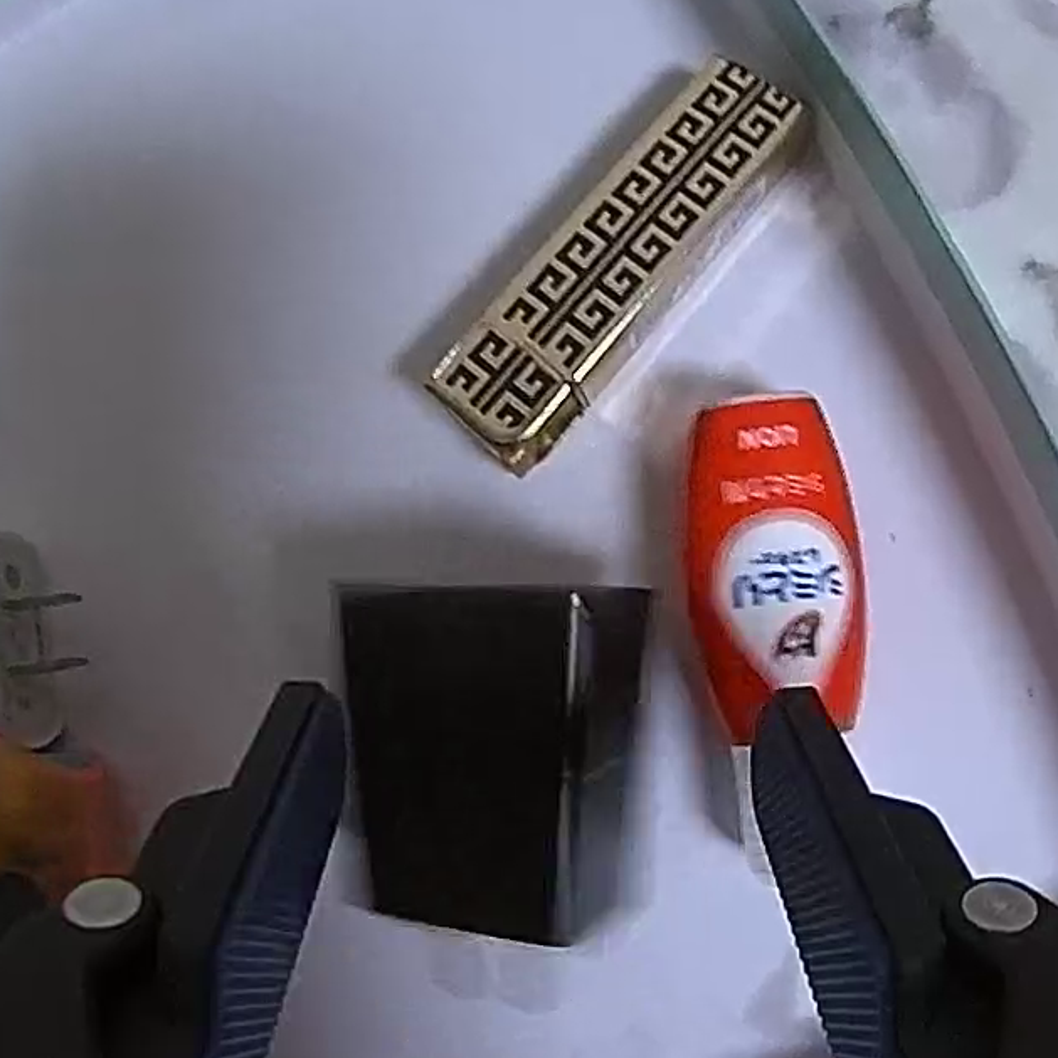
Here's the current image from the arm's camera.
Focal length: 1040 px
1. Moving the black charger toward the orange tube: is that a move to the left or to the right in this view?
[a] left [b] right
[b]
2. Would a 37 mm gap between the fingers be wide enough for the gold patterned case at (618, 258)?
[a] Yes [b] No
[a]
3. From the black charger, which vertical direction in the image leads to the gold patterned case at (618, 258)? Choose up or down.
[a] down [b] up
[b]
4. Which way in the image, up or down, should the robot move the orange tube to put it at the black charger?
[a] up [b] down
[b]
